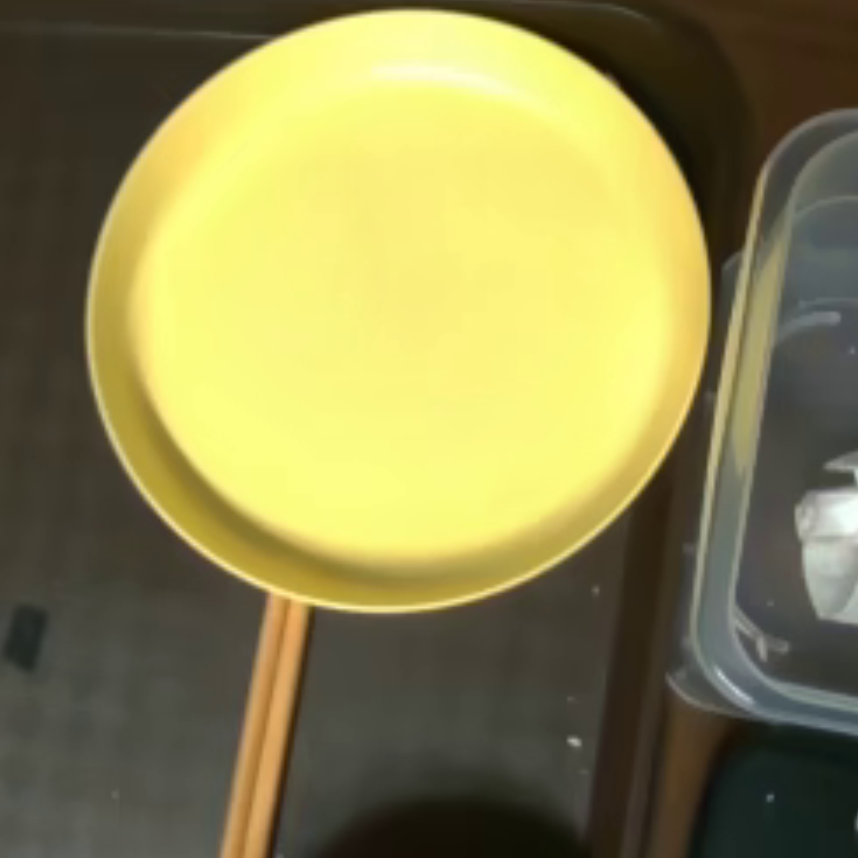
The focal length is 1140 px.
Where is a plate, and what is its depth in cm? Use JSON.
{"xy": [404, 274], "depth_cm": 36.0}
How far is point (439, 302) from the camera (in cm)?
35.7
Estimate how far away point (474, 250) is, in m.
0.357
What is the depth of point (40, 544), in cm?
37.5
